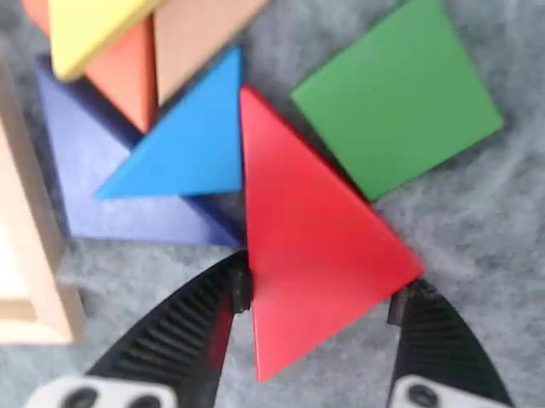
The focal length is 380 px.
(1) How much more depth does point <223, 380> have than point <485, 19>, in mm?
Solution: approximately 57 mm
